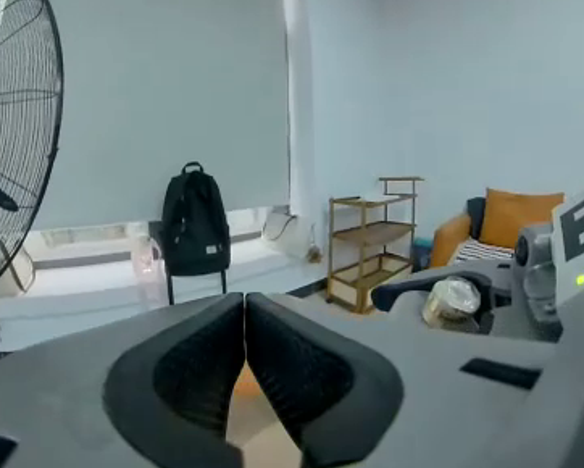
- depth offset the spot at pixel 302,129 relative to the spot at pixel 104,21: 0.80 m
- depth offset the spot at pixel 289,137 relative to the spot at pixel 158,178: 0.45 m
- depth offset the spot at pixel 346,259 relative to the spot at pixel 116,155: 0.79 m
- the spot at pixel 291,199 depth value: 1.59 m
